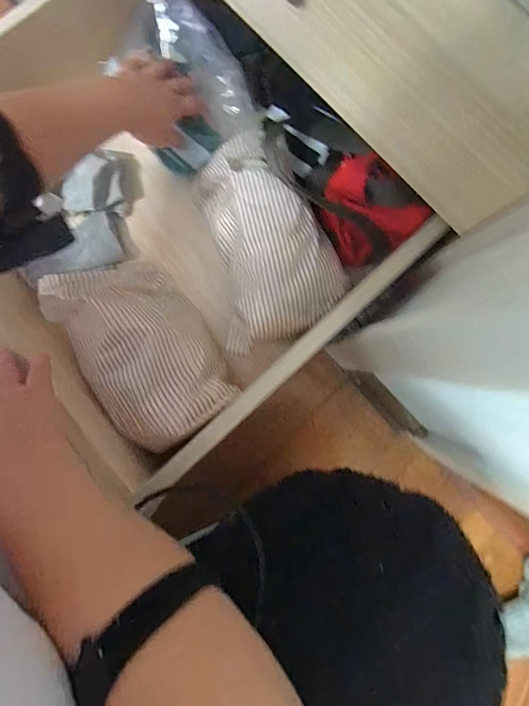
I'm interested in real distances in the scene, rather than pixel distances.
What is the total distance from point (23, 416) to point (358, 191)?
0.401 metres

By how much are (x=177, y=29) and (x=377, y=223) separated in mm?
359

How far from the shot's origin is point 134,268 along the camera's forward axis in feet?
1.710

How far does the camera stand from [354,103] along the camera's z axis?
0.313 metres

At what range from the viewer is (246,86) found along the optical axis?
469mm

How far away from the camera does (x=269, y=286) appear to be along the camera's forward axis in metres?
0.448

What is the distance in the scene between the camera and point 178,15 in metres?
0.455

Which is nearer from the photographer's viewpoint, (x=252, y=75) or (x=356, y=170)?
(x=356, y=170)

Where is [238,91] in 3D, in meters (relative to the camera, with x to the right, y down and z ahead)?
(-0.033, -0.328, 0.466)

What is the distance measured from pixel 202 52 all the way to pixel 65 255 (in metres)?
0.319

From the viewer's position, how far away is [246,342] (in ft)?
1.545

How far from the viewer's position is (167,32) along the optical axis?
47.1 cm

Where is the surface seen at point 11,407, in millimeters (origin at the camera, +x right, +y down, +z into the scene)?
(-198, 38, 339)

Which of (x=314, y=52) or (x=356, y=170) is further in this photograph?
(x=356, y=170)

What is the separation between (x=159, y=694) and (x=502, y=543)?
59.0 cm

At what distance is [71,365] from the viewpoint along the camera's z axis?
1.535 ft

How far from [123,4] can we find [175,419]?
0.499 m

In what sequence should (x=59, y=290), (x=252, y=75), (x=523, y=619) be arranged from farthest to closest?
1. (x=523, y=619)
2. (x=252, y=75)
3. (x=59, y=290)

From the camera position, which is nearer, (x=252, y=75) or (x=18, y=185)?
(x=18, y=185)

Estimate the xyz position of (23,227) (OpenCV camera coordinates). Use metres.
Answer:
(-0.189, -0.101, 0.315)

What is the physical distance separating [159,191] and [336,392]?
0.392 m

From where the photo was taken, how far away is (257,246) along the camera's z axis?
1.462 feet

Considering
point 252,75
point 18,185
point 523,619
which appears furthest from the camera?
point 523,619
